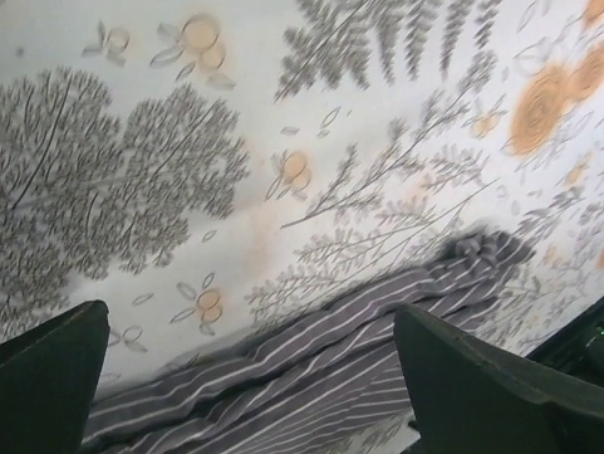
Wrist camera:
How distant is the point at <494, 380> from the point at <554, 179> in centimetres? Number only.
25.5
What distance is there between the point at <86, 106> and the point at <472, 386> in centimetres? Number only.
11.8
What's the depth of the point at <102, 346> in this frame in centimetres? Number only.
14.1
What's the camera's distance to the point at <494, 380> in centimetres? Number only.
9.1
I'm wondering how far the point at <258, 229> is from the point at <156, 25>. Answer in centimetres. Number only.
8.1
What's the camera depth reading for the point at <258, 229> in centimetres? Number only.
18.9
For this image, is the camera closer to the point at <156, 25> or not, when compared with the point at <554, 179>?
Yes.
